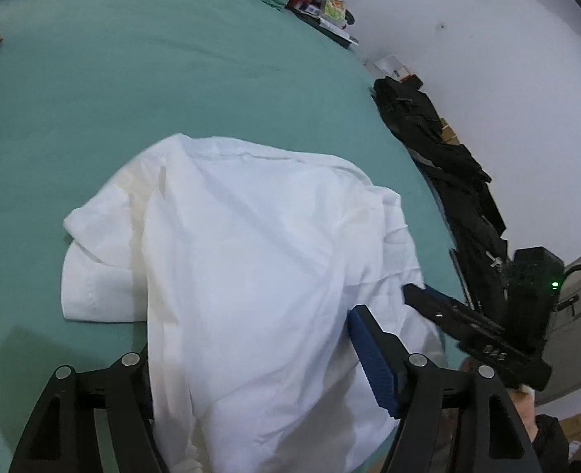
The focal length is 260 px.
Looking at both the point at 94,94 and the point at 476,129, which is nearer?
the point at 94,94

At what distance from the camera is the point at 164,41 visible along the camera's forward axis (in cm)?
18.8

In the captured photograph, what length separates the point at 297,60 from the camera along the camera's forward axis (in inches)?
15.56

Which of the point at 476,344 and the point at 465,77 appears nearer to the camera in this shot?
the point at 476,344

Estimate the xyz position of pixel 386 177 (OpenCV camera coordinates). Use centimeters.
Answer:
(14.0, -8.5, 34.9)

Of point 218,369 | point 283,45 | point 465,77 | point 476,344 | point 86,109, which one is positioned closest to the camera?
point 218,369

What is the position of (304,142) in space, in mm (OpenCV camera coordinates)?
(15, -92, 242)

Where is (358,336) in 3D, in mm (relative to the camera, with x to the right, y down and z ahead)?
(31, 45, 107)

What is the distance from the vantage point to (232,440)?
0.068 meters

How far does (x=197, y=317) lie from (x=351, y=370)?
8.3 centimetres

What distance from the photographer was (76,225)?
80mm

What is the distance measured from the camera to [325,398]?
10.7cm

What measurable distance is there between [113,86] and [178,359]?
7.18 inches

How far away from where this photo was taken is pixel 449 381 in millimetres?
64

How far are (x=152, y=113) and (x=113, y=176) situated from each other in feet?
0.204

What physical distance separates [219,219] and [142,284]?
0.043 metres

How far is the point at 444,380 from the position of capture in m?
0.065

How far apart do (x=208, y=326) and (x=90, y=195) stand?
88mm

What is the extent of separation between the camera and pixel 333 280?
12.0cm

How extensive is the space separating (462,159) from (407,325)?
1.853 feet

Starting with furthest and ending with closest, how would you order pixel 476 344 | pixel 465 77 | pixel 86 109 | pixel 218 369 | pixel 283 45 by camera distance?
pixel 465 77
pixel 283 45
pixel 476 344
pixel 86 109
pixel 218 369

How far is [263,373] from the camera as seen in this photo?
86 mm

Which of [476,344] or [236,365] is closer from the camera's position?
[236,365]
